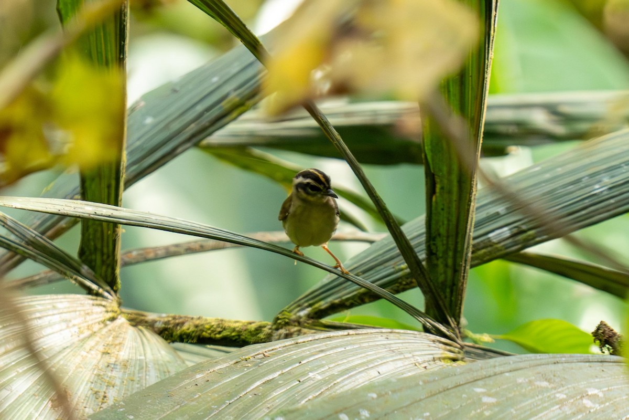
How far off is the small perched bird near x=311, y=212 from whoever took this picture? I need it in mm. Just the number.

602

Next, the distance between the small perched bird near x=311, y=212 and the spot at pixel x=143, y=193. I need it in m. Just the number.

0.276

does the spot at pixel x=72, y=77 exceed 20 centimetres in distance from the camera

Yes

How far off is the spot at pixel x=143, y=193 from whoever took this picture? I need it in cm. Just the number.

80.3

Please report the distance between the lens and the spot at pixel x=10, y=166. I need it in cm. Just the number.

32.4

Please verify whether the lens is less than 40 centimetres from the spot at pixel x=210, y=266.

No

